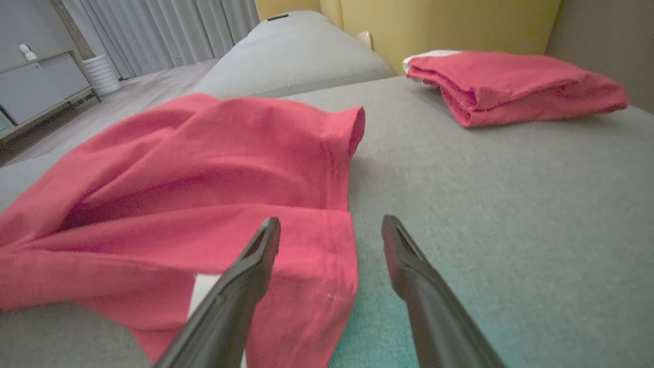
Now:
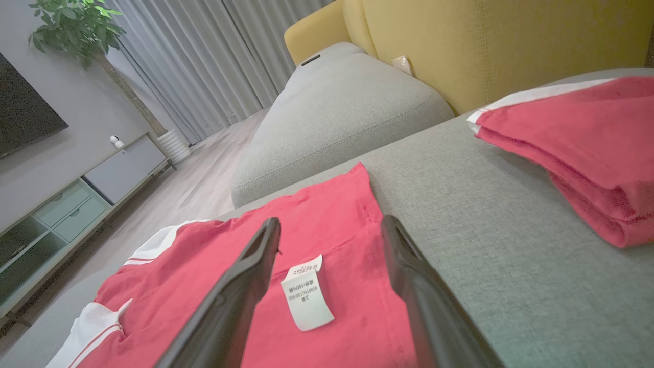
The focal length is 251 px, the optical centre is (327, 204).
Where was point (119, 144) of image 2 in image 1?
[31, 56]
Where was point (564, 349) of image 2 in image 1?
[426, 163]
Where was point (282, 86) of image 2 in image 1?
[241, 37]
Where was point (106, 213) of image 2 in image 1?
[5, 133]
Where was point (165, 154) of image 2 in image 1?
[89, 81]
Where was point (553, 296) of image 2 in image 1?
[427, 145]
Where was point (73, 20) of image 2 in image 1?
out of view
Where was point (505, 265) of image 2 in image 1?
[405, 134]
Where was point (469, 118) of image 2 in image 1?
[404, 61]
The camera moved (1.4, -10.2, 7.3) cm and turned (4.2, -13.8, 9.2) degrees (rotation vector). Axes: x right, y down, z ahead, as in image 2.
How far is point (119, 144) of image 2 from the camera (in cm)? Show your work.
Match in image 1: (31, 56)
Lens distortion: too large to triangulate
Estimated depth ~ 272.5 cm
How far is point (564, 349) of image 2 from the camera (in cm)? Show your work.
Match in image 1: (426, 163)
Lens distortion: too large to triangulate
Estimated depth ~ 10.8 cm
